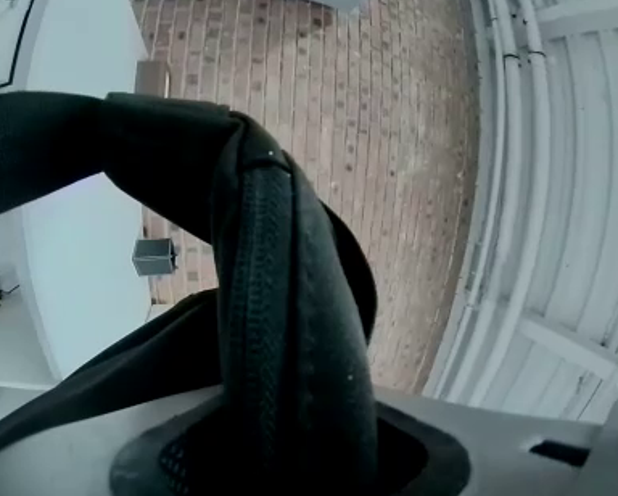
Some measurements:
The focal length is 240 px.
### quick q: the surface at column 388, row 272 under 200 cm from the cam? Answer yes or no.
yes

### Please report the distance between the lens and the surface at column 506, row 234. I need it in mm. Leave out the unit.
1228

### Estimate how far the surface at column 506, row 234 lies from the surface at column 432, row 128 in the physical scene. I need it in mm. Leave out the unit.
731

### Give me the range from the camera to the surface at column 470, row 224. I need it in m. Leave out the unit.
1.483

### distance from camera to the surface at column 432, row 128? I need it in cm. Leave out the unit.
118.3

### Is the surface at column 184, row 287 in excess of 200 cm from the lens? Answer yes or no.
no

